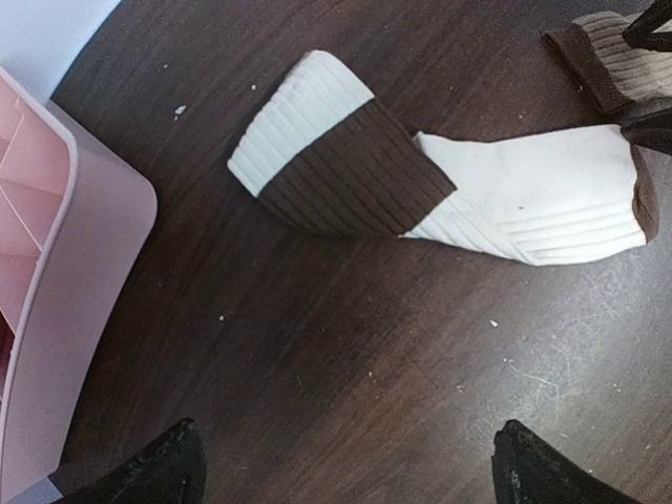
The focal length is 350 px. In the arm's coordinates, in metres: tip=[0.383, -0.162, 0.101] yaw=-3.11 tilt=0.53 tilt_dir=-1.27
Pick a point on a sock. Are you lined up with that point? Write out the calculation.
Sock: pixel (322, 156)
Going straight down, the gripper lands at: (374, 375)
Gap right in the image ≈ -0.023 m
Gap up in the image ≈ 0.109 m
Image right, in the arm's axes = (cos(yaw), sin(yaw)) = (cos(-3.11), sin(-3.11)) = (-1.000, -0.032)
Image up, in the arm's axes = (-sin(yaw), cos(yaw)) = (0.032, -1.000)
Move = gap right · image right + gap up · image up = -0.023 · (-1.000, -0.032) + 0.109 · (0.032, -1.000) = (0.026, -0.108) m
Goal = tip + move = (0.383, -0.162) + (0.026, -0.108) = (0.409, -0.270) m
Length of the move = √(0.026² + (-0.108)²) = 0.111 m
Lined up (within 0.02 m)? 0.111 ≥ 0.02, so no
